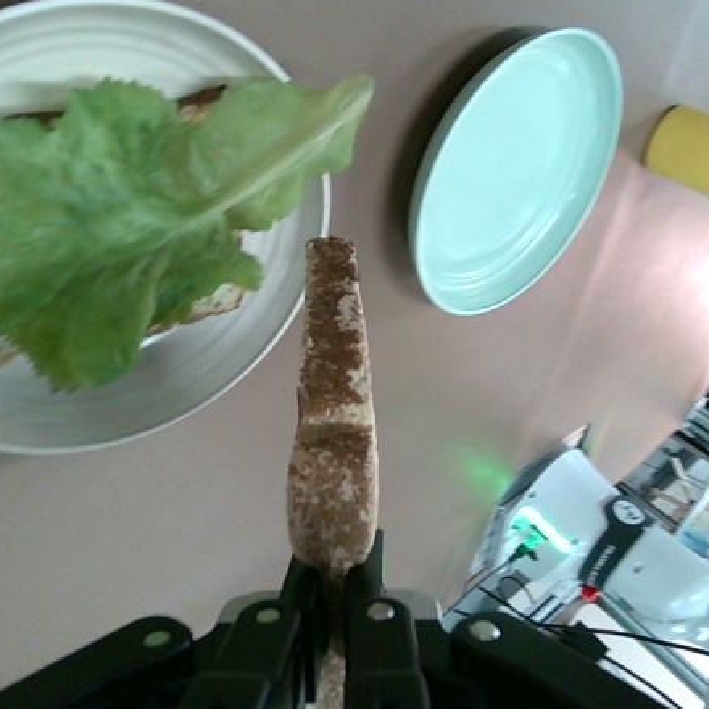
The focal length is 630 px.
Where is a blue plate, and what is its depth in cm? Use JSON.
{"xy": [521, 152], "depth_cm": 43.1}
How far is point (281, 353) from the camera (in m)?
0.383
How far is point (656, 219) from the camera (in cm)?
66.2
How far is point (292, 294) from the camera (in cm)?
33.2
